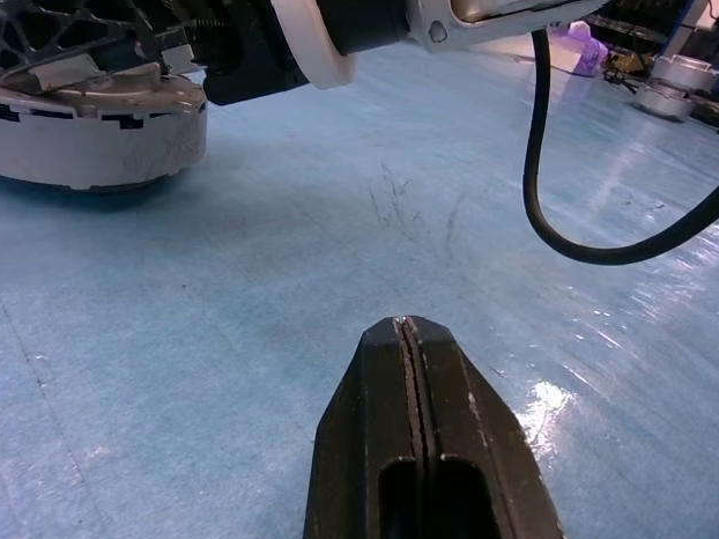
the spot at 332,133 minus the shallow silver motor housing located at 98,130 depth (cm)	15
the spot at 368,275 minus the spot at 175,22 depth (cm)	7
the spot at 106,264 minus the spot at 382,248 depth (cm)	-5
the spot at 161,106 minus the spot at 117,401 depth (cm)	4
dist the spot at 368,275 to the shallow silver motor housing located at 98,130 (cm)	10
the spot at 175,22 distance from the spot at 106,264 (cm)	8
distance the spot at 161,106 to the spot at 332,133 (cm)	15
